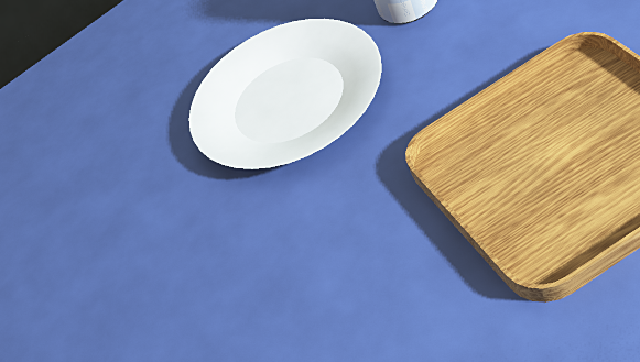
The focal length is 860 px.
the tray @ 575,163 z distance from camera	70.4 cm.
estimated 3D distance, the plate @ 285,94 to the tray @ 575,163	31.2 cm.
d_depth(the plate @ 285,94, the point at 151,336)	13.6 cm.
